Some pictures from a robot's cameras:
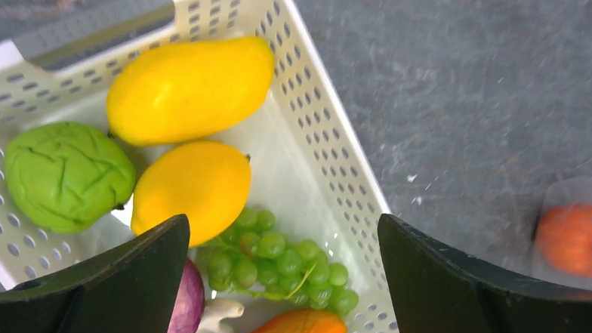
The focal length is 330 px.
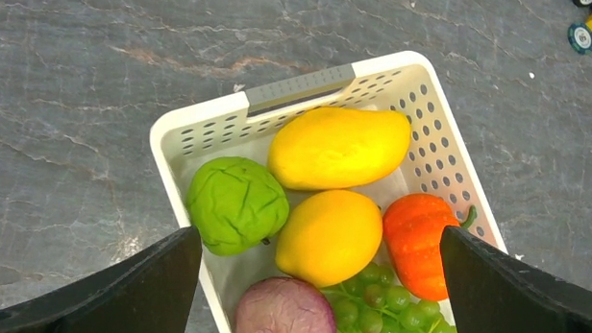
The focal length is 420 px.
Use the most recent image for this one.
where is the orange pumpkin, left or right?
Right
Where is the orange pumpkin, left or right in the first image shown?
Right
